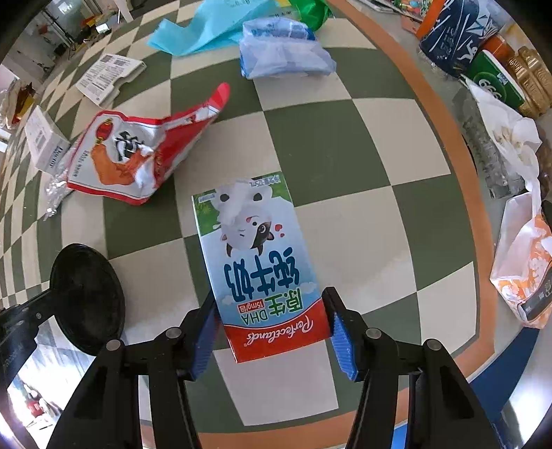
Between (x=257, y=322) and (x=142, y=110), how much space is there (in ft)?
0.65

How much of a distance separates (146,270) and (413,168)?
0.21 m

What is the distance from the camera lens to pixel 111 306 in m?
0.12

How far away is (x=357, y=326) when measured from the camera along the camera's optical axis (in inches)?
2.91

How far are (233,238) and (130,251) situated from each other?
92 mm

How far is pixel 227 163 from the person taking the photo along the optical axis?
138 millimetres

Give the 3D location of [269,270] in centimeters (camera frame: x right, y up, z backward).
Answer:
(-0.3, -2.1, -9.5)

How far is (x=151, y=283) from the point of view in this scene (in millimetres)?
126

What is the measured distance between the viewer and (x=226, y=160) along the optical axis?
0.454 ft

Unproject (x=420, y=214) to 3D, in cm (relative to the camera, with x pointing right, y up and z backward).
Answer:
(10.6, 0.9, -13.2)

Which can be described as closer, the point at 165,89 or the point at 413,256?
the point at 413,256

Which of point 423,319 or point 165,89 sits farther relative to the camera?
point 165,89

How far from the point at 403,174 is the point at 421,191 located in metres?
0.02

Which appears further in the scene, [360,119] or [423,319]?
[360,119]

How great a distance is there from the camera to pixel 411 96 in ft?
0.49

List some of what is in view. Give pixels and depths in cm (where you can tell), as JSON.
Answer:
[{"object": "red snack bag", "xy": [134, 152]}, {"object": "orange-white paper bag", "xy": [526, 263]}, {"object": "crumpled clear blue bag", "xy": [282, 47]}, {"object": "milk carton", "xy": [255, 267], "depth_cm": 9.5}, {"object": "light blue plastic bag", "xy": [212, 26]}]

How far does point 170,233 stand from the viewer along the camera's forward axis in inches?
5.16

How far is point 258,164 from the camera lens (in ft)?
0.45
